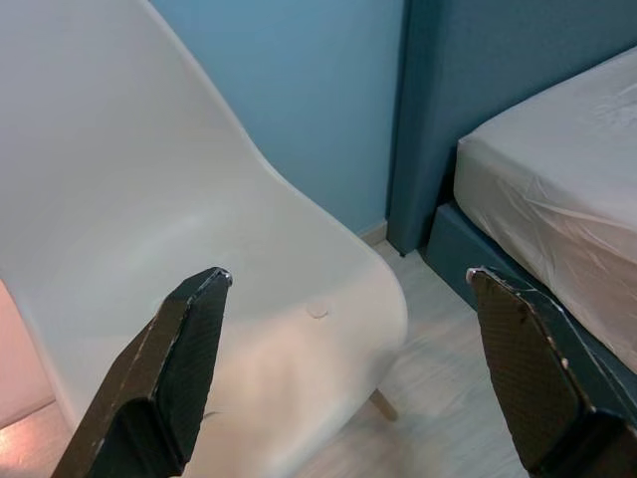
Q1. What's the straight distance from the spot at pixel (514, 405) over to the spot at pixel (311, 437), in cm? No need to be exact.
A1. 37

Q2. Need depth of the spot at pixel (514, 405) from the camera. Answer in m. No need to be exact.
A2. 0.09

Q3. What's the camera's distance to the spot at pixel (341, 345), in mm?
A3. 470

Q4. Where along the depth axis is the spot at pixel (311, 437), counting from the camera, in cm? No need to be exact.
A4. 42

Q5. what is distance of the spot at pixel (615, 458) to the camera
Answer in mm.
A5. 64

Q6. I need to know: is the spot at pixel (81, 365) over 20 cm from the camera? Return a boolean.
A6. true

